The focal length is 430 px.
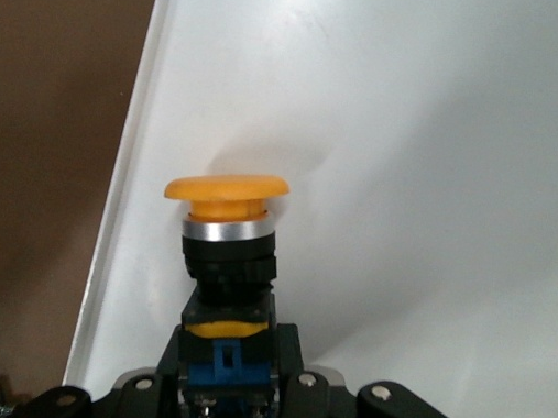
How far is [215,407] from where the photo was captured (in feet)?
0.453

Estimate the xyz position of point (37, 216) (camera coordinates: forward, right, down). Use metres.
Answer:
(0.172, -0.100, 0.003)

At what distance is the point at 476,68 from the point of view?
183mm

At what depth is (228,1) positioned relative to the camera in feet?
0.701

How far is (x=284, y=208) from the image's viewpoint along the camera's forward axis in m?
0.214

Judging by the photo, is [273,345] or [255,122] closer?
[273,345]

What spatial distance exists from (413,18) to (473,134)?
0.210 feet

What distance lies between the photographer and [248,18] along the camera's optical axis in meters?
0.208

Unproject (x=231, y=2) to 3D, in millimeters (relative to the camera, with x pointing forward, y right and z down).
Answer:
(214, -24, -106)

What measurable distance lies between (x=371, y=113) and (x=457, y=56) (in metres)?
0.044

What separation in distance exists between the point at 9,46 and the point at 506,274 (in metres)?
0.232

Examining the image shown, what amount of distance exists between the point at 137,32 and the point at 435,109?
0.129 meters

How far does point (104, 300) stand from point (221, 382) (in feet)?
0.224

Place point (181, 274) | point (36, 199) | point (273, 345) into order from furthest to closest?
point (181, 274), point (36, 199), point (273, 345)

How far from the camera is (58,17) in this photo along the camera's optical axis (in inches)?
6.30

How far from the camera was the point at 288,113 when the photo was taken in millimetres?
184

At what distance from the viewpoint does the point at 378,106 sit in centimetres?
19.1

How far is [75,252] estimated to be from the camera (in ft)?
0.569

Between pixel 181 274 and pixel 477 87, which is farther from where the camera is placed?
pixel 181 274

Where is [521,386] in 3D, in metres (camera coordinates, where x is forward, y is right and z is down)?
(0.192, 0.106, 0.078)

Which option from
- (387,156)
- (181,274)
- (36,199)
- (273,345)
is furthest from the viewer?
(181,274)

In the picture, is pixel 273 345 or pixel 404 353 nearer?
pixel 273 345

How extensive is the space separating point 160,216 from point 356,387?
0.112 metres
